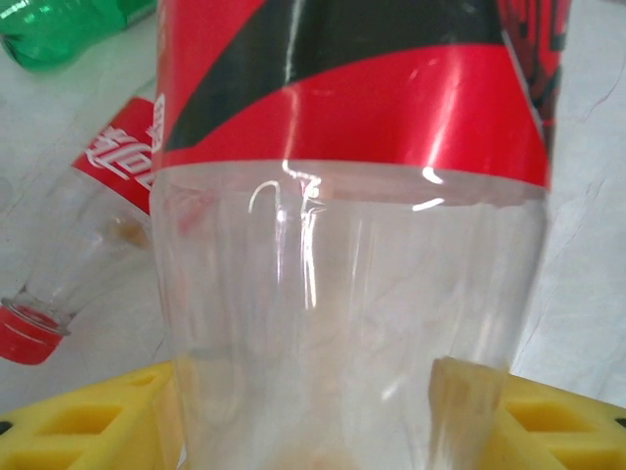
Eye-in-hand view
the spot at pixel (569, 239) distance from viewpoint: 0.237 m
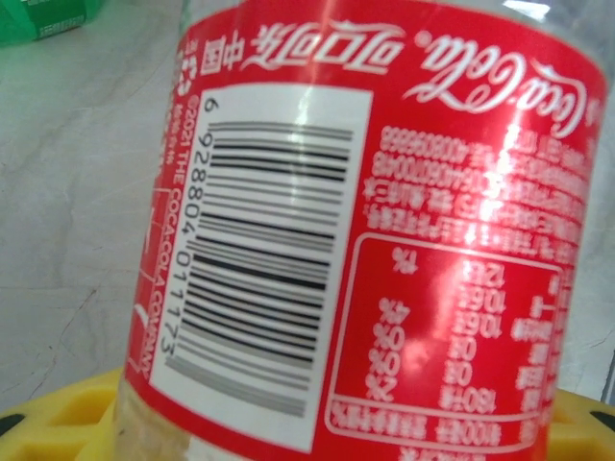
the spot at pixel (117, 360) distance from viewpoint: 0.184 m
